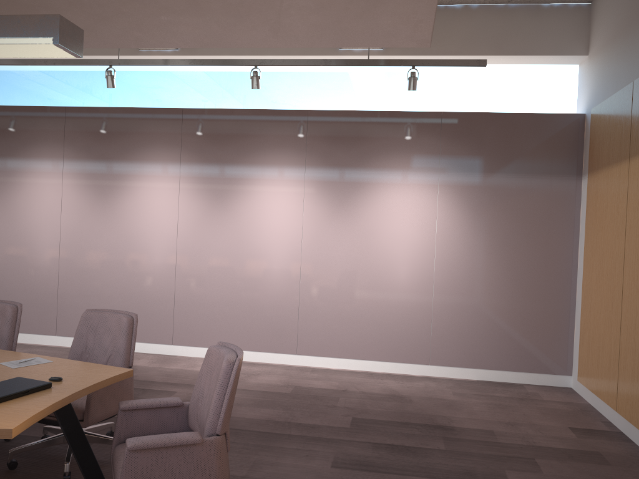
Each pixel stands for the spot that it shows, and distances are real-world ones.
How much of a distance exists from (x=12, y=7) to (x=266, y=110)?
10.2 feet

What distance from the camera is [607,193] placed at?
5.33 meters

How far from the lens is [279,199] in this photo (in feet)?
21.7

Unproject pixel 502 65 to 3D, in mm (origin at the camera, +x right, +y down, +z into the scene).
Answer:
(2162, -2059, 6555)

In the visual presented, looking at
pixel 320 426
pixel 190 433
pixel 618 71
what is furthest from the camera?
pixel 618 71

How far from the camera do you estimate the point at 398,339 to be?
6.41 m

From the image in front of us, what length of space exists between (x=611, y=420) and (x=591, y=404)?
0.52 meters

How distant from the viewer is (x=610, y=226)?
521 cm

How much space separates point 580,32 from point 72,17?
5.17 meters

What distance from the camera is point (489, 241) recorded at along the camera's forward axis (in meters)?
6.26

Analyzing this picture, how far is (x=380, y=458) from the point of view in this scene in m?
3.94

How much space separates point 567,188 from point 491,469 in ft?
11.6

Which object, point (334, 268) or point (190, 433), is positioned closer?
point (190, 433)

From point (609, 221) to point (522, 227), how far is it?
1.08 metres

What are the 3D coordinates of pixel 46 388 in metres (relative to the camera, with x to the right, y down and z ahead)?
(-1.34, 0.73, 2.72)

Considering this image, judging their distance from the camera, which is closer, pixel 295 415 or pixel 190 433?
pixel 190 433

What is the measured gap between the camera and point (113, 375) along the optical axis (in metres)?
3.02

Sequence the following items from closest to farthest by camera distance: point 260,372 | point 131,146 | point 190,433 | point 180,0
point 190,433, point 180,0, point 260,372, point 131,146

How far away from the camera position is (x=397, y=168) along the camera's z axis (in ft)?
21.0

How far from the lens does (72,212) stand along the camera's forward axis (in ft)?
22.9

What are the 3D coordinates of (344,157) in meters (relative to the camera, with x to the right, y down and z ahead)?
(0.30, -0.96, 6.50)

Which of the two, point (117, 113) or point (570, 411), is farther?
point (117, 113)

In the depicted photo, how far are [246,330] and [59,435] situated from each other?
3156 millimetres
